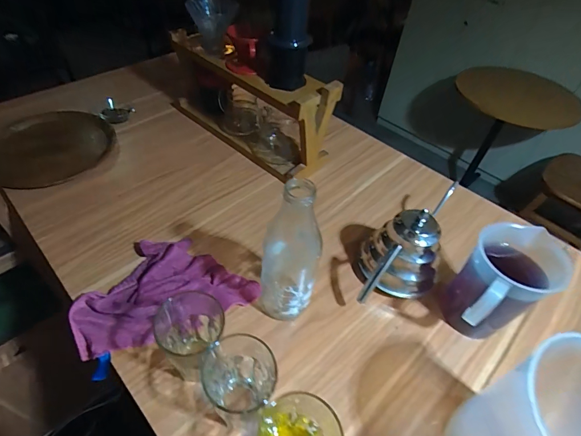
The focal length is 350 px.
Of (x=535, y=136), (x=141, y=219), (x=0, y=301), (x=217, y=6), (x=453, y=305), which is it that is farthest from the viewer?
(x=535, y=136)

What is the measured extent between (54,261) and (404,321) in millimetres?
625

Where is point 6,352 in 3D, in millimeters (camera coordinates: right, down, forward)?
(-797, 377, 938)

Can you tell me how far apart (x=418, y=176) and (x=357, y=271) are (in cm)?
34.3

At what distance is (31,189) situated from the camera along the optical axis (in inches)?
28.09

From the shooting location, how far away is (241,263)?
0.66 meters

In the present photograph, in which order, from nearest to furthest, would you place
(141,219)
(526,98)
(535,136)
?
(141,219)
(526,98)
(535,136)

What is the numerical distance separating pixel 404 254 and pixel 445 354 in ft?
0.55

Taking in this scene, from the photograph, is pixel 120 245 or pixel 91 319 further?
pixel 120 245

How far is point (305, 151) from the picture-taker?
2.544ft

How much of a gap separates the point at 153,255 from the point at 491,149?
2.27 m

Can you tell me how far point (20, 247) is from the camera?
2.656 feet

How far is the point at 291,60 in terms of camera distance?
69.5cm

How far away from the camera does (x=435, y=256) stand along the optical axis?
1.954 ft

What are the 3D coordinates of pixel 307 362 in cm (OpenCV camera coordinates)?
(2.5, 22.2, 54.4)

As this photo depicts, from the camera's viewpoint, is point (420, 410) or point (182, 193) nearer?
point (420, 410)

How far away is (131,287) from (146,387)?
168 mm

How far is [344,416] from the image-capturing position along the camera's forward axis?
1.638 feet

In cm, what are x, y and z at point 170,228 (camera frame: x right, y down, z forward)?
(-24.4, 2.1, 69.9)

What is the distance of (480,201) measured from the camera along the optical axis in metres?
0.84

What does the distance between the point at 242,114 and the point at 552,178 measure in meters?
1.73

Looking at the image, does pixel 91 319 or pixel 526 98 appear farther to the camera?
pixel 526 98

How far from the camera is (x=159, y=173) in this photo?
81.6 cm
